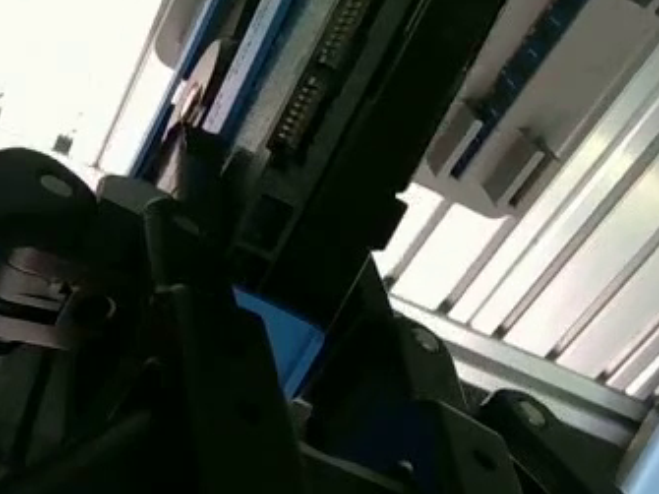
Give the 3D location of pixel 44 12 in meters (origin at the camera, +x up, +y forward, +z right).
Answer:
(0.114, 0.364, -0.138)

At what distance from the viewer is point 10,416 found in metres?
1.450

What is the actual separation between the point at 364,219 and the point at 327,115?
0.055ft

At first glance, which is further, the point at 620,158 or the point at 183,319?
the point at 620,158

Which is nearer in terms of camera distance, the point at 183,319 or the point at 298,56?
the point at 183,319

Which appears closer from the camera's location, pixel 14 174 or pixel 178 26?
pixel 14 174

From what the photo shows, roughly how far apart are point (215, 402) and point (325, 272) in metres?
0.045

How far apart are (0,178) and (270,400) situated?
4.8cm

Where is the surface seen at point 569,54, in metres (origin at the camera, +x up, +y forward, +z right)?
(0.093, 0.396, 0.114)

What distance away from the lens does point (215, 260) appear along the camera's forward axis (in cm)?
11.0

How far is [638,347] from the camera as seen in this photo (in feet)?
1.668

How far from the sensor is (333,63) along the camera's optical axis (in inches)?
4.79

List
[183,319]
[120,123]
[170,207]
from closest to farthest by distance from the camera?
1. [183,319]
2. [170,207]
3. [120,123]

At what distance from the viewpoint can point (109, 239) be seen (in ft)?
0.362

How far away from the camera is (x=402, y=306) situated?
475 mm

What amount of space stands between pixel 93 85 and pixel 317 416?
0.303 metres

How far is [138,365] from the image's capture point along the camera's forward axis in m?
0.096

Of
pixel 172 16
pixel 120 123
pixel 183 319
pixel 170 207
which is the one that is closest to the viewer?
pixel 183 319

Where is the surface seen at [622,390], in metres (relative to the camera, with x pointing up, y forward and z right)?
(-0.092, 0.527, 0.184)

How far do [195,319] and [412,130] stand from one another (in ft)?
0.158

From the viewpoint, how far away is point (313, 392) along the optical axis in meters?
0.131

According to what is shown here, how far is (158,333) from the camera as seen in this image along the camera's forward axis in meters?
0.092
